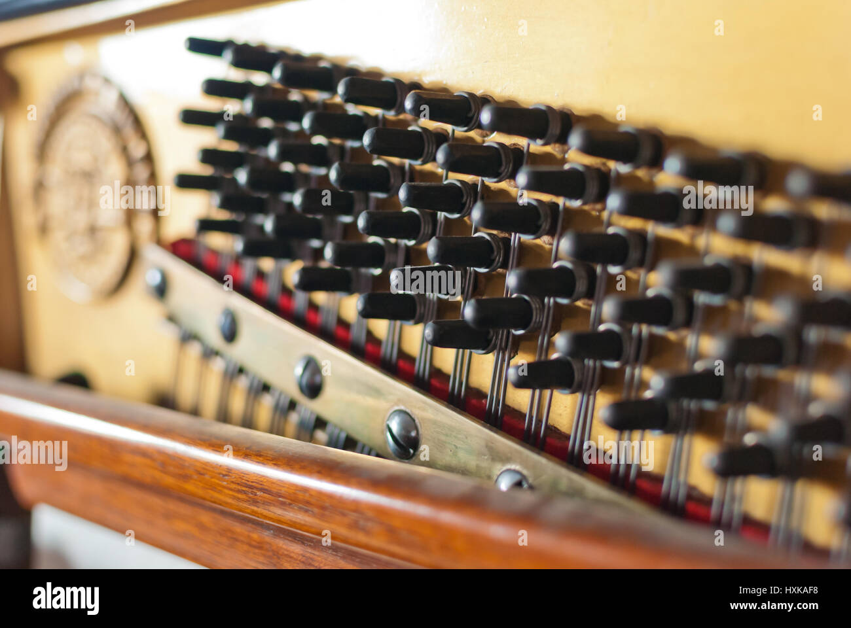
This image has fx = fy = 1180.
**When you look at this photo, can you tell me which of the two, point (313, 282) or point (400, 517), is positioned farther away from the camera that took it?**
Point (313, 282)

**What is the direct line distance between the black tuning peg located at (718, 167) and point (583, 342)? Use centimeters.**
About 5.2 centimetres

**camera to point (252, 476) longer than camera to point (583, 342)? True or false?**
True

**What depth would a depth sensor at the camera report for the black tuning peg located at (718, 167)? Use centimeters.**
About 27.5 centimetres

**Checking: how far is point (252, 476) from point (400, 517)? Use centimeters.**
About 6.3 centimetres

